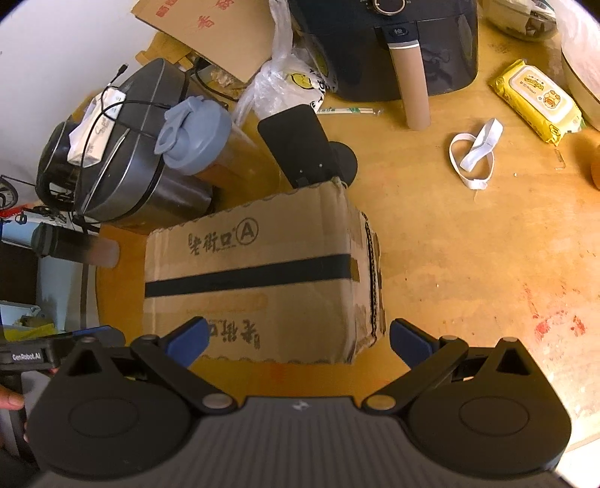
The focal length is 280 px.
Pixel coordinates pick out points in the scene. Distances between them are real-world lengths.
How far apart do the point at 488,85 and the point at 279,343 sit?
0.46 meters

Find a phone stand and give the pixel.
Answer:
(300, 150)

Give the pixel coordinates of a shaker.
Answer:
(195, 139)

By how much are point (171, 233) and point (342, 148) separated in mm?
258

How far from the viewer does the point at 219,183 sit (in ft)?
1.09

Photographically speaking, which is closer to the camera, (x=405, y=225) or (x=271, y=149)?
(x=271, y=149)

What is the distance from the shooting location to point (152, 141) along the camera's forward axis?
0.29 metres

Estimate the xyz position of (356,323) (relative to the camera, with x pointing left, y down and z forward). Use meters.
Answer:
(-0.038, 0.046, 0.180)

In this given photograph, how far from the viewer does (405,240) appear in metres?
0.32

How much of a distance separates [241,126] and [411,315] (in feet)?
1.19

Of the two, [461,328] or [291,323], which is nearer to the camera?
[291,323]

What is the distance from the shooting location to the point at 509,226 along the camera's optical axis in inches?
10.49

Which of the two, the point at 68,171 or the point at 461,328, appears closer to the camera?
the point at 461,328

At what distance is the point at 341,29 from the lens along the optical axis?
0.772 ft

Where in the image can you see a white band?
(474, 154)

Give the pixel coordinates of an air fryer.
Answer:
(394, 45)

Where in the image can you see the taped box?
[259, 278]

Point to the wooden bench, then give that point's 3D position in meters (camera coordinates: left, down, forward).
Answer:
(450, 244), at (-0.181, -0.011, 0.297)

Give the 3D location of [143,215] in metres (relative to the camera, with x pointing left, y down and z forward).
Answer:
(0.220, -0.054, 0.347)

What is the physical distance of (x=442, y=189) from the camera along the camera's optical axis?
0.31 meters

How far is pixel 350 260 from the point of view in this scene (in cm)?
18.5

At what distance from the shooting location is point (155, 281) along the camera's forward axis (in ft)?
0.86

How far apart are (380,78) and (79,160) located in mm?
459
